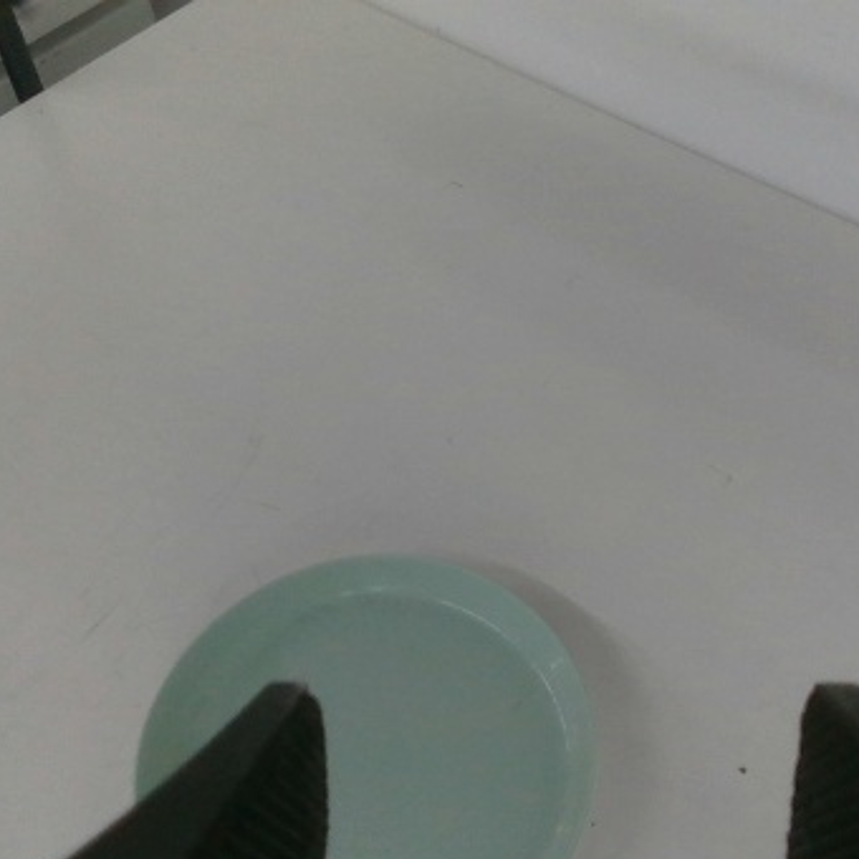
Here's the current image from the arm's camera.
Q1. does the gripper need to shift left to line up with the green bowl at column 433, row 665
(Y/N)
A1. Y.

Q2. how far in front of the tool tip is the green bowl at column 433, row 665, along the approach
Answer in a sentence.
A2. Along the tool axis, the green bowl at column 433, row 665 sits beyond the tool tip by 34.6 centimeters.

